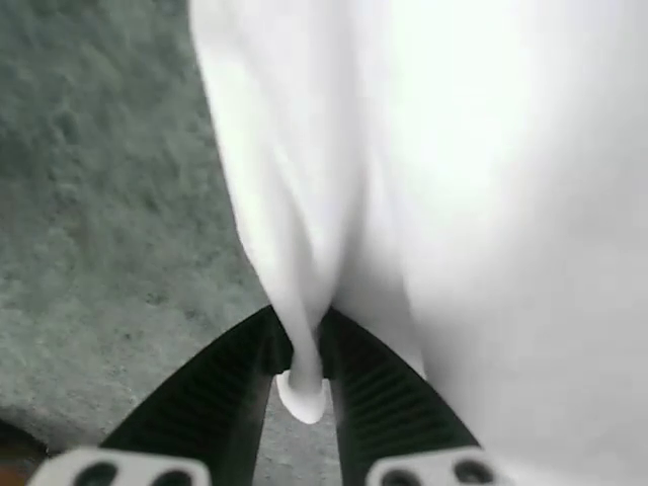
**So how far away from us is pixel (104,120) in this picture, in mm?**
85 mm, roughly.

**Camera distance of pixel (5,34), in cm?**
Roughly 7.6 cm.

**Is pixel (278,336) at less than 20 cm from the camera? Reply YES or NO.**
YES.

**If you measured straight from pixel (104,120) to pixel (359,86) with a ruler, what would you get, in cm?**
The distance is about 4.8 cm.

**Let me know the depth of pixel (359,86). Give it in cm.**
Around 7.8 cm.

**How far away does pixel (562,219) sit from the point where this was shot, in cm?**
The camera is 8.8 cm from pixel (562,219).

